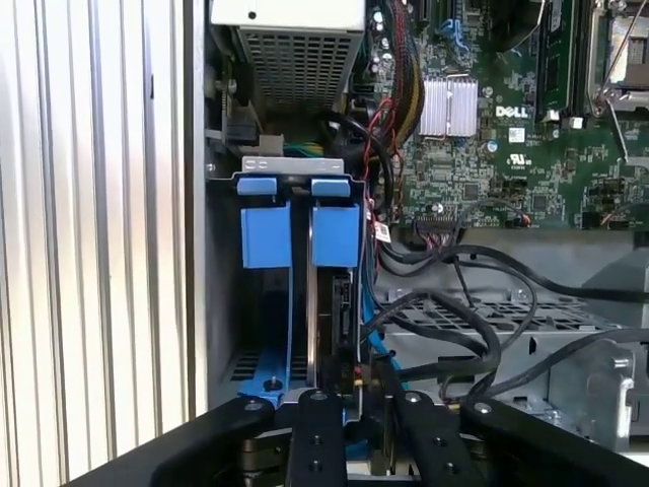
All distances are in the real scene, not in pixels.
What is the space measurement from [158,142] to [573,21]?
0.322 metres

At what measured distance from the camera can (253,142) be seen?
19.3 cm

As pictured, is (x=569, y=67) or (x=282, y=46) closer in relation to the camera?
(x=282, y=46)

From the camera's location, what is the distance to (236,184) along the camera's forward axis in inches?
6.90

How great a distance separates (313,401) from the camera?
0.105m

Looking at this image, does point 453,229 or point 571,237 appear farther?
point 571,237

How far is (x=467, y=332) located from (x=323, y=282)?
0.115 m

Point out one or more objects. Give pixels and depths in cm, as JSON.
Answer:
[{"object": "perforated cage", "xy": [527, 316], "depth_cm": 26.2}, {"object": "disk", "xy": [334, 316], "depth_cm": 18.5}]

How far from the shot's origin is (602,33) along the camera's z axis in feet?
1.034

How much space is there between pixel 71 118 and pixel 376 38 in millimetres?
242

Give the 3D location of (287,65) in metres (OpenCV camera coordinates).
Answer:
(-0.018, -0.091, 0.199)

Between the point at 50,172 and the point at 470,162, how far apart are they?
32.9cm

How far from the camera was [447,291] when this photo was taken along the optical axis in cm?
33.5

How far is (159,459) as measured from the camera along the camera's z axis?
0.078 m

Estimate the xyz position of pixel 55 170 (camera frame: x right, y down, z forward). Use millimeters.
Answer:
(-209, -61, 310)

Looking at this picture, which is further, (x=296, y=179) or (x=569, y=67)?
(x=569, y=67)

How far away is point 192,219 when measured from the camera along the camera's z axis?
0.159m

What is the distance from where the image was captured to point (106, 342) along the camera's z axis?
323mm
